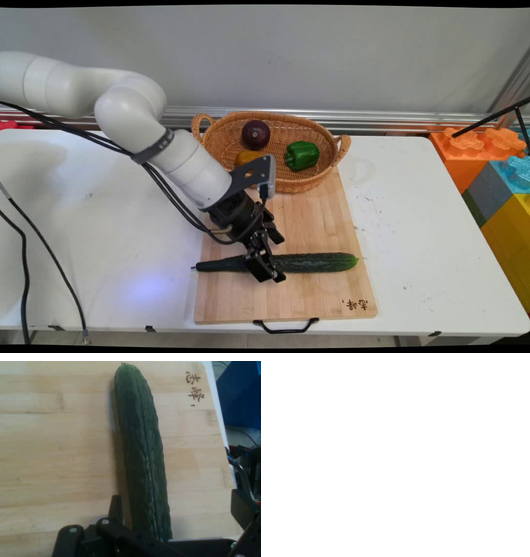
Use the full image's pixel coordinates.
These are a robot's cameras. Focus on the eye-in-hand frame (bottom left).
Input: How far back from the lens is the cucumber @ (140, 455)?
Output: Around 22.5 centimetres.
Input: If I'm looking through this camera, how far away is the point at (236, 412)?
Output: Around 85.0 centimetres.
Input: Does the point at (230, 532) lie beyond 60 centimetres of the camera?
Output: No.
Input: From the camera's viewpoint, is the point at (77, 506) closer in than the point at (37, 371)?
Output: Yes.
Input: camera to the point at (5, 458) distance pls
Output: Around 23.7 centimetres.
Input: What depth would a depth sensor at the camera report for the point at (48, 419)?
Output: Around 25.6 centimetres.
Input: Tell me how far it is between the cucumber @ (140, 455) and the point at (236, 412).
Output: Around 73.4 centimetres.
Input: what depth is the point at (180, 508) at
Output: Around 25.0 centimetres.
